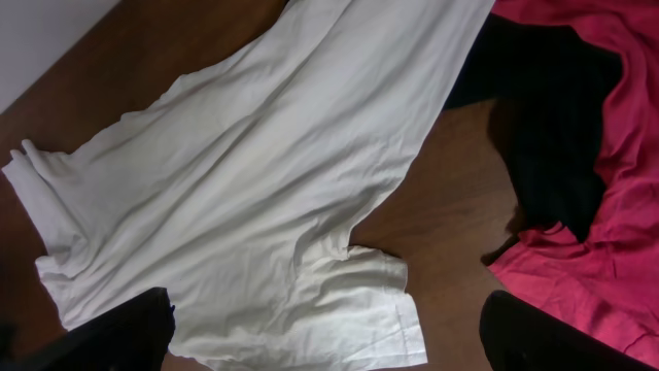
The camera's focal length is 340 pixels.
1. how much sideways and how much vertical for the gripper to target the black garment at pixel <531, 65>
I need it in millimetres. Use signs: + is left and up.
(-183, 45)
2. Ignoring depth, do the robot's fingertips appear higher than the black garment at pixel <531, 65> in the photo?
no
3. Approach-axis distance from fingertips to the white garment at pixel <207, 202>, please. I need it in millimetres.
299
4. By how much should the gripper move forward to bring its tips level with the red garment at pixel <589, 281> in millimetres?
171
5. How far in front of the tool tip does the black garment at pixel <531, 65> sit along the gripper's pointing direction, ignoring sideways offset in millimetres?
245
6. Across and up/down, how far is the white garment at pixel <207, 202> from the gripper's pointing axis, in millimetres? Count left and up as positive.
(152, -124)
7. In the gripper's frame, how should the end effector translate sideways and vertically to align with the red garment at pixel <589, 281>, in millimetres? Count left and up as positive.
(-242, -138)
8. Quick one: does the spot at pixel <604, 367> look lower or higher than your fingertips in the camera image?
lower
